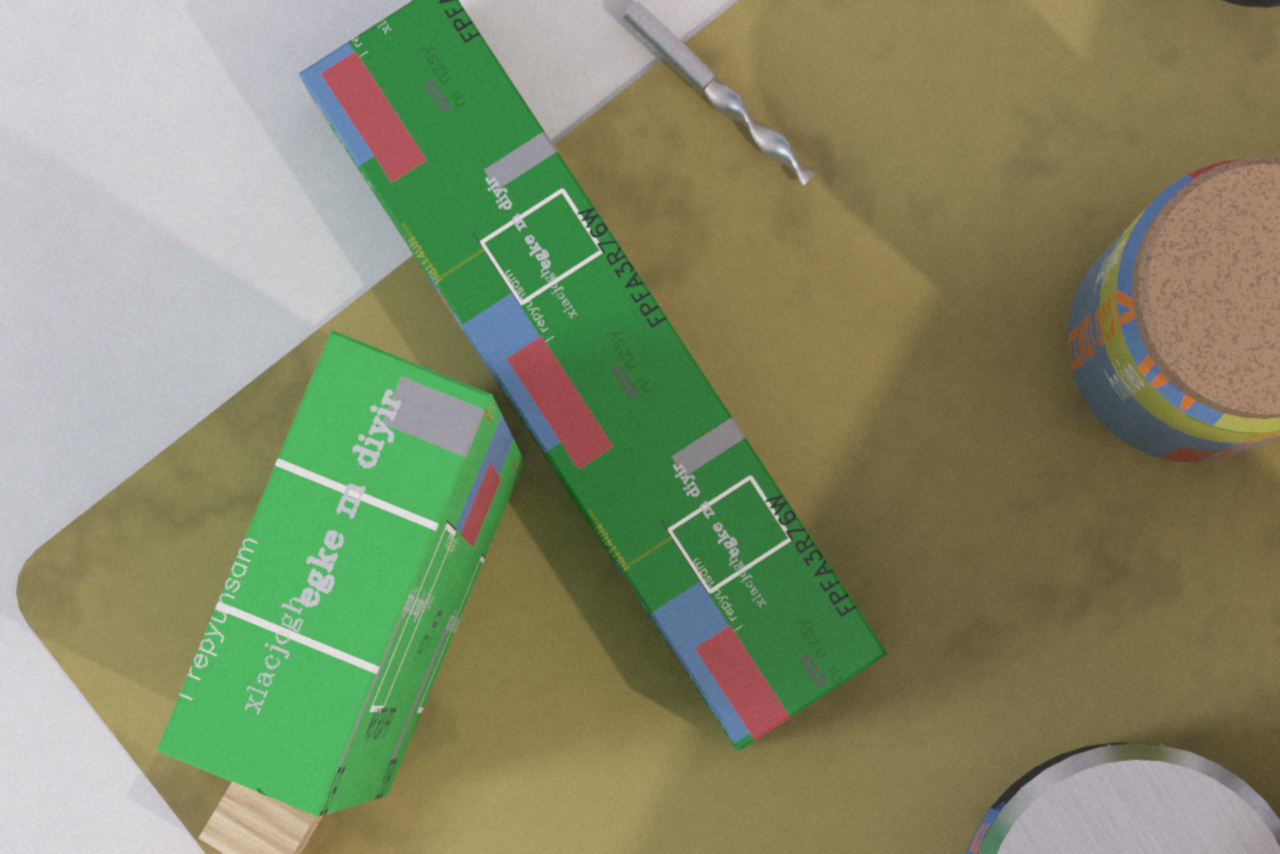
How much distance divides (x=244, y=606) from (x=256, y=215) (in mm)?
218

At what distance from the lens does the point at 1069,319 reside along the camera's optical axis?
0.882m

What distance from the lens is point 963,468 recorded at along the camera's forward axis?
2.910ft

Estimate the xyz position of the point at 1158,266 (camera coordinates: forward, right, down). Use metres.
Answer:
(0.771, 0.116, -0.036)

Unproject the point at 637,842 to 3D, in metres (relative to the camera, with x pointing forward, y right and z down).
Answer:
(0.879, -0.001, 0.106)

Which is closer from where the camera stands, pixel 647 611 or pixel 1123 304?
pixel 1123 304

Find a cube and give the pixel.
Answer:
(257, 824)

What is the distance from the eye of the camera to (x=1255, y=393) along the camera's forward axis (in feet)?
2.523

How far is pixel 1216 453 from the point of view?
851mm

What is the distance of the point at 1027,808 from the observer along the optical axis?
84.5 cm

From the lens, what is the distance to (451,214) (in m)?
0.855

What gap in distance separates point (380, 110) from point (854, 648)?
0.585 ft

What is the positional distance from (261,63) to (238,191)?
34mm

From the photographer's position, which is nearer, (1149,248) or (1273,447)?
(1149,248)

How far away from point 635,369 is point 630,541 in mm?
43

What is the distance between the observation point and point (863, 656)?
2.775 ft

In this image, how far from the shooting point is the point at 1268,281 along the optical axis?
2.530 feet
